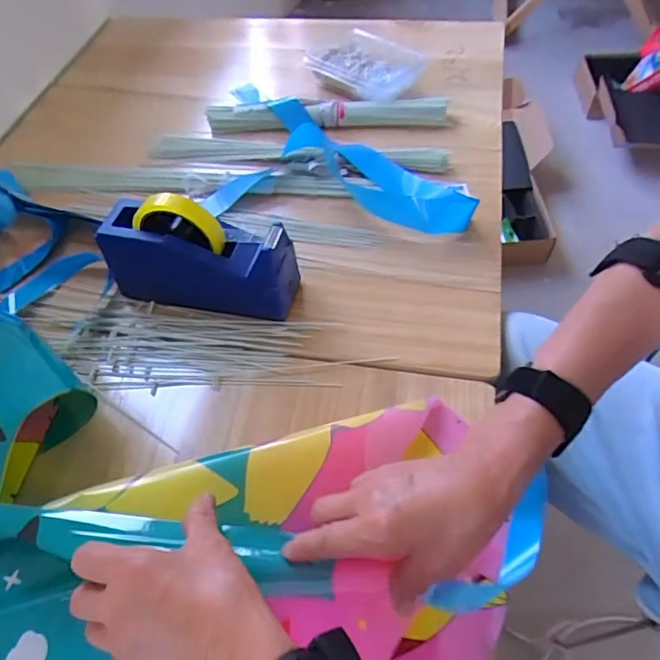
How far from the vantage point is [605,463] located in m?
0.48

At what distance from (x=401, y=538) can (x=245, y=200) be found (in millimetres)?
503

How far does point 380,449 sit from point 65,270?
44.3 cm

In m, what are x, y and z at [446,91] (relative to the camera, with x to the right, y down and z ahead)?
(0.176, -0.362, 0.808)

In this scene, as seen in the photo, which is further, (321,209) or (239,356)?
(321,209)

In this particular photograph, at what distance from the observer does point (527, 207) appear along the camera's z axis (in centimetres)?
130.3

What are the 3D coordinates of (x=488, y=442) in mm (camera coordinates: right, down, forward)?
(104, 74, 338)

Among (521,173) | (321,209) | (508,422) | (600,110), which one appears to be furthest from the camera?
(600,110)

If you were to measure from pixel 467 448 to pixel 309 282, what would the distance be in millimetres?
316

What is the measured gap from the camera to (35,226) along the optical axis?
0.67m

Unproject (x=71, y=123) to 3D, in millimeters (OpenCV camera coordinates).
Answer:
(-443, -352, 885)

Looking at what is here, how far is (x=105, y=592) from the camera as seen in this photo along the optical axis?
314mm

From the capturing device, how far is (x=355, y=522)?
332 millimetres

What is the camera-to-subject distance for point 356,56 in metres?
0.84

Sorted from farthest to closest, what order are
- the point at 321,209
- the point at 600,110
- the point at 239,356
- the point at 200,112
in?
1. the point at 600,110
2. the point at 200,112
3. the point at 321,209
4. the point at 239,356

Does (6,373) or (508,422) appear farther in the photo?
(6,373)

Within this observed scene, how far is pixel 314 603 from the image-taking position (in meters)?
0.37

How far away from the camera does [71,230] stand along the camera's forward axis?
658 millimetres

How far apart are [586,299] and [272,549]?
286 mm

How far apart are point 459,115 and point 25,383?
675 millimetres

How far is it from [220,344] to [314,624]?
29.6cm

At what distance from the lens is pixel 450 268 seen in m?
0.62

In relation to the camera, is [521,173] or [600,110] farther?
[600,110]
